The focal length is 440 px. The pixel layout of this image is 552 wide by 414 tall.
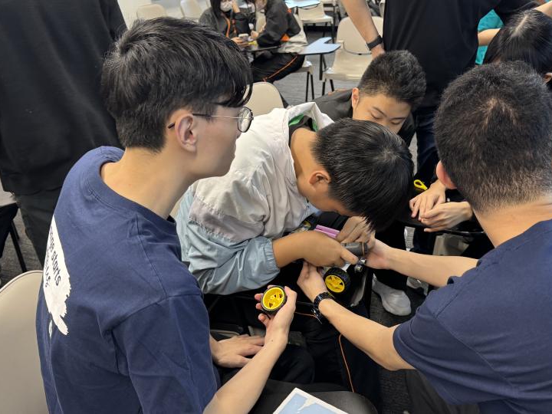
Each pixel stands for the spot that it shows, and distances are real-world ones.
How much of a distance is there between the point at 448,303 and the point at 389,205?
46cm

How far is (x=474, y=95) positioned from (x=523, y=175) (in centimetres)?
17

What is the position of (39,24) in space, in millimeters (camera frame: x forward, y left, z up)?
(1408, 721, 559)

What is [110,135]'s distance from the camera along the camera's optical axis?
166cm

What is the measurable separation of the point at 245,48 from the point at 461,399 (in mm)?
3425

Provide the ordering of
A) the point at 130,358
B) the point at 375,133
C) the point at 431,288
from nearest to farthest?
the point at 130,358, the point at 375,133, the point at 431,288

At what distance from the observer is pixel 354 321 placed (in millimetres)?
1095

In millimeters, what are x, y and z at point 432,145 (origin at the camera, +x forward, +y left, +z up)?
(2126, -765, 301)

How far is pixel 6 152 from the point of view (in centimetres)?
157

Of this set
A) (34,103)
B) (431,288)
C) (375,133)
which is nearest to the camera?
(375,133)

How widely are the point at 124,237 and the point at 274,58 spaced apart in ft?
11.1

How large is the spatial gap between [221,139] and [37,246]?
1.26 m

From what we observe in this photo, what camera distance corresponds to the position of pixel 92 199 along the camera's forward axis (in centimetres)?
79

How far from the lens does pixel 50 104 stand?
1.51 m

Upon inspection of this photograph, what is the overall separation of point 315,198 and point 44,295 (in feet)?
2.34

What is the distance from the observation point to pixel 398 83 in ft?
5.41

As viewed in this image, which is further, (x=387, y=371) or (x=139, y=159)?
(x=387, y=371)

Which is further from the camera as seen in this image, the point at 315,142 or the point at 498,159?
the point at 315,142

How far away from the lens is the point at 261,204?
4.19ft

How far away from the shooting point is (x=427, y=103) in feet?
6.71

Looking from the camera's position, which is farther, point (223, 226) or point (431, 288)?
point (431, 288)

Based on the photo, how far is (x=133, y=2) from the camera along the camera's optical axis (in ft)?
18.8

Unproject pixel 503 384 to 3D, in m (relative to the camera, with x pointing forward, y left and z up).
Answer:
(0.72, -0.38, -0.29)
